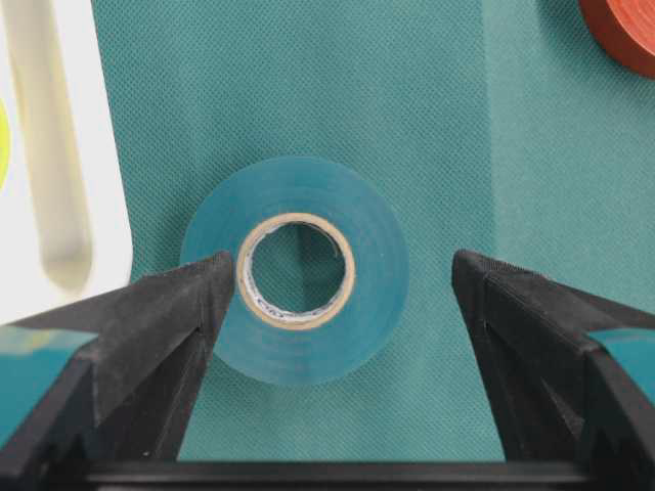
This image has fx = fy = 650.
**Tell me if the teal roll at <298, 268> is beyond 40 centimetres from the camera. (Y/N)**
N.

**Which lies at the greater depth: pixel <453, 52> or pixel <164, 346>?**
Pixel <453, 52>.

**How far away does pixel <59, 164> sit from the point where this was shot?**
21.7 centimetres.

**What distance is pixel <474, 165> from the camera at?**
22.1 centimetres.

**Give the depth of pixel <151, 183> relative to the camera.**
22.1 centimetres.

**depth from camera for pixel <563, 225>**
22.2 centimetres.

**Along the viewing direction, how far away is pixel <286, 279>?**
22.2 centimetres.

